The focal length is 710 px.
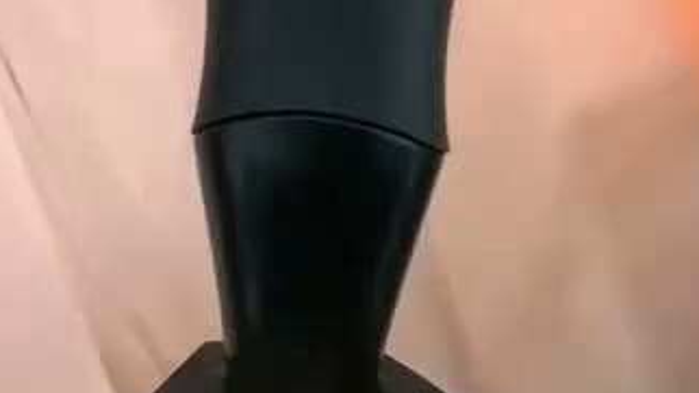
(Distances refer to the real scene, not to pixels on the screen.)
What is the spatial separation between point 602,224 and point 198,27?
0.119 meters

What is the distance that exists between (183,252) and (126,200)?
20 mm

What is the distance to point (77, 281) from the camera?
174 mm

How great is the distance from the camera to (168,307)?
0.178 meters

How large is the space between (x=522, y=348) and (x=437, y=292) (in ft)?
0.090

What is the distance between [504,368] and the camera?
0.193 meters

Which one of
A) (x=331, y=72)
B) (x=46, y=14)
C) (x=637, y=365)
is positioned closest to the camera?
(x=331, y=72)

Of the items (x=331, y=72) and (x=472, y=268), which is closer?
(x=331, y=72)

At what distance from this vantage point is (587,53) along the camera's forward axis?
0.203 meters

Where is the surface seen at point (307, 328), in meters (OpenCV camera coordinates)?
(-0.005, 0.016, 0.083)

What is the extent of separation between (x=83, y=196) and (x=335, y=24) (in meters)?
0.120

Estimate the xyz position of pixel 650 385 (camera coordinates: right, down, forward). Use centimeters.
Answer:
(7.9, 5.1, 20.1)

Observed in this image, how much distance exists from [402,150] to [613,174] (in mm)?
137

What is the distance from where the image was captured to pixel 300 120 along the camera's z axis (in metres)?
0.078

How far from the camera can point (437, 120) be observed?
8.4cm

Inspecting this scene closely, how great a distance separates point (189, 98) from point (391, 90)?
11.3 cm

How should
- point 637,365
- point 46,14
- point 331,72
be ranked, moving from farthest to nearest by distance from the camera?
point 637,365 > point 46,14 > point 331,72

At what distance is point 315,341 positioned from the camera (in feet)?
0.272

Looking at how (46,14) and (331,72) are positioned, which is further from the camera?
(46,14)

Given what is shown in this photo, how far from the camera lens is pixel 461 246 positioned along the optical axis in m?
0.193

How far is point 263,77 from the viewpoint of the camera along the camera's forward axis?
7.7 centimetres

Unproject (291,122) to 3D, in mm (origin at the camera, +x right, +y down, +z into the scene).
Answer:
(-7, -8, 78)

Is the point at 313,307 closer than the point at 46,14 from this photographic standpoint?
Yes
